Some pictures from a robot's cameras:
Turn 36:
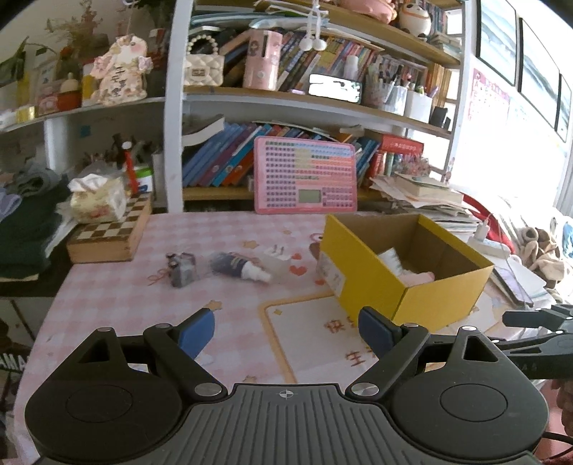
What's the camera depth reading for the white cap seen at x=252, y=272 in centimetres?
44.0
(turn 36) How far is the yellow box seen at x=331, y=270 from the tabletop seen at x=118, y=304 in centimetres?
35.6
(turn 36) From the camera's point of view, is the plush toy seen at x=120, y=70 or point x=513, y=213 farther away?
point x=513, y=213
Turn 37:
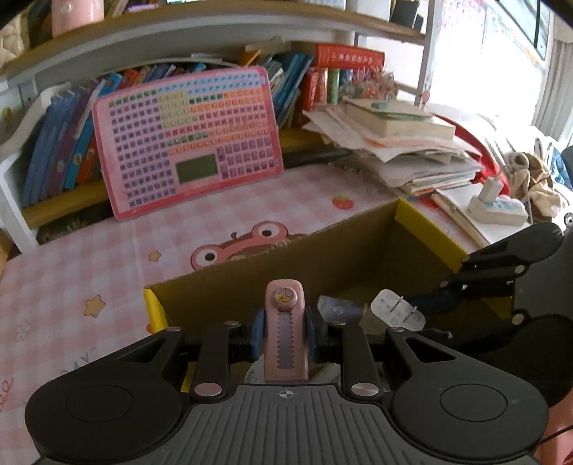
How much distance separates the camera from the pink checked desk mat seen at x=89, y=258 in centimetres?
32.1
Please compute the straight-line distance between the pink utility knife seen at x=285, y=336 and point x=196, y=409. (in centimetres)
6.5
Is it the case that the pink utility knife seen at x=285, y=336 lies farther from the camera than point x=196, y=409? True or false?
True
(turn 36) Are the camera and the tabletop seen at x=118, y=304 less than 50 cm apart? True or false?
True
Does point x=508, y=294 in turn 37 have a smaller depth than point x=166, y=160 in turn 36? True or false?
True
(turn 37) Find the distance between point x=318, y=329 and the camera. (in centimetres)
9.8
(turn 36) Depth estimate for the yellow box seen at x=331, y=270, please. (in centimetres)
44.9
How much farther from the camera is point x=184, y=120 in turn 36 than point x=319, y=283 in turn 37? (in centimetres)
51.3
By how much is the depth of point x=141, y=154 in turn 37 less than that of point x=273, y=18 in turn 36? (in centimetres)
13.1
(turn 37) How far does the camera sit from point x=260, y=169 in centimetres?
46.5
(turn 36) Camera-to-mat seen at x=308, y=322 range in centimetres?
38.2
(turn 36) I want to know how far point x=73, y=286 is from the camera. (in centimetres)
36.0
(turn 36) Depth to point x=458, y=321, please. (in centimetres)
40.1
